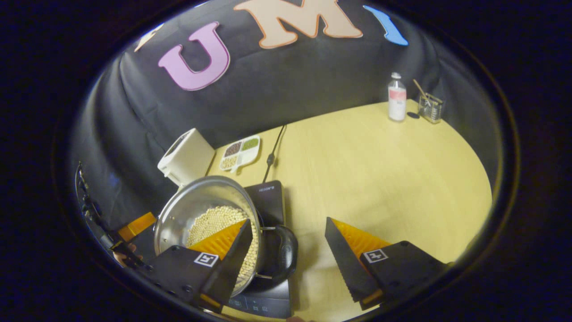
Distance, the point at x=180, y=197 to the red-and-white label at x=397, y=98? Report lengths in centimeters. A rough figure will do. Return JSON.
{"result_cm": 65}
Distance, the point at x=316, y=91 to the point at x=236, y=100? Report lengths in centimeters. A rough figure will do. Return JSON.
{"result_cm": 28}
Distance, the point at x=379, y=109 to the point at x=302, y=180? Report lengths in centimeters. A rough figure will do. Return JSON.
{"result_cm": 45}
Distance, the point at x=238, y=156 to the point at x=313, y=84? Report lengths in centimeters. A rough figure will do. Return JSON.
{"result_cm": 38}
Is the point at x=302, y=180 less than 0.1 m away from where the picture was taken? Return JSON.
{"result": false}
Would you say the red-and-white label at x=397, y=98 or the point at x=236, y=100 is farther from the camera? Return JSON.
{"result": "point at x=236, y=100"}
